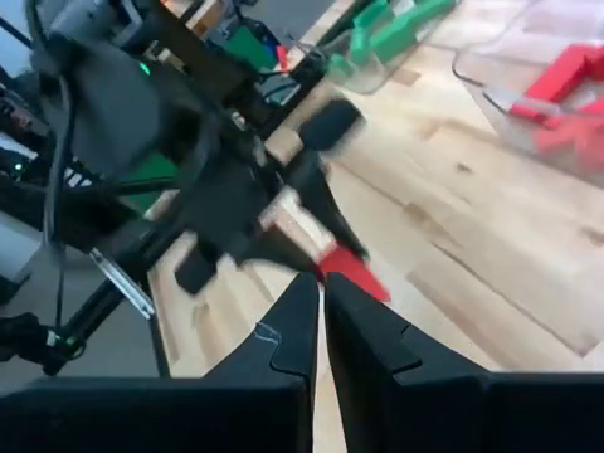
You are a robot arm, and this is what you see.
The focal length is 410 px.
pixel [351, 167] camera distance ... 0.551 m
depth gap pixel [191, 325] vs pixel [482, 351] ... 0.252 m
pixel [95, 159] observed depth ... 0.214 m
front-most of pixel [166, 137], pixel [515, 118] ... pixel [166, 137]
